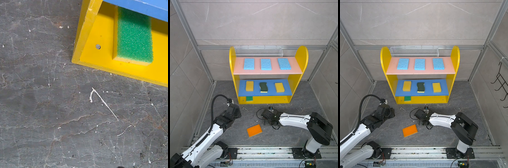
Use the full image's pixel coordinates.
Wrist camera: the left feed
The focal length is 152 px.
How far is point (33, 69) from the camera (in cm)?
25.9
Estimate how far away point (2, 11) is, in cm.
27.8
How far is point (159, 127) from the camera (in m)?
0.274
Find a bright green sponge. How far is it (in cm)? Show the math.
Location: (134, 34)
Endpoints: (113, 35), (151, 36)
Span in pixels = √((151 - 113)² + (36 - 35)²) = 38 px
Physical span ≈ 7.1 cm
Distance from the camera = focal length × physical span / span in pixels = 152 × 7.1 / 38 = 28.4 cm
